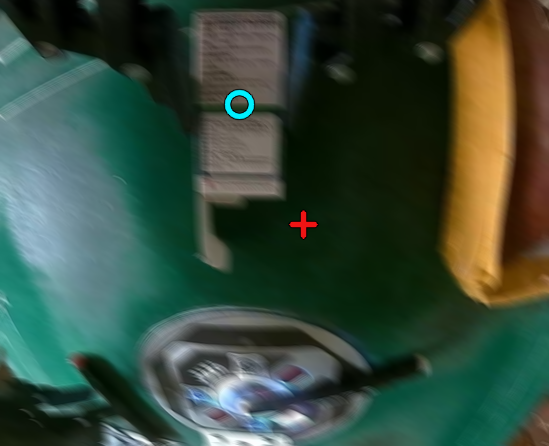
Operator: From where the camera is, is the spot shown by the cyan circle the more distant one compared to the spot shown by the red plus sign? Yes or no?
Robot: No.
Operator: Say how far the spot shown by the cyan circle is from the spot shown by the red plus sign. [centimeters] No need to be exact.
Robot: 8
